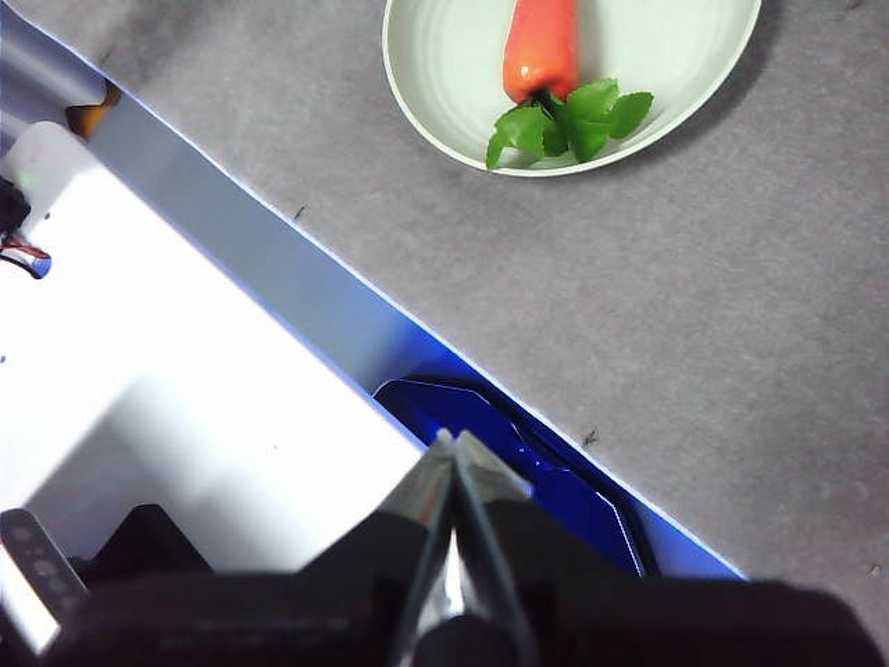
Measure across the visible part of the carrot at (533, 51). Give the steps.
Real size: about 3.6 cm
Edges: (504, 51), (577, 51)
Size in the image = 577 - 504 = 73 px
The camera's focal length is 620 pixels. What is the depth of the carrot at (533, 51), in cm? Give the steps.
Depth = focal length * real size / size in the image = 620 * 3.6 / 73 = 30.6 cm
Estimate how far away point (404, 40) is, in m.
0.371
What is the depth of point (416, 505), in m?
0.098
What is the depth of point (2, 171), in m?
0.477
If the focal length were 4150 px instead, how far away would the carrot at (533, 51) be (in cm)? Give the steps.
Depth = focal length * real size / size in the image = 4150 * 3.6 / 73 = 204.7 cm
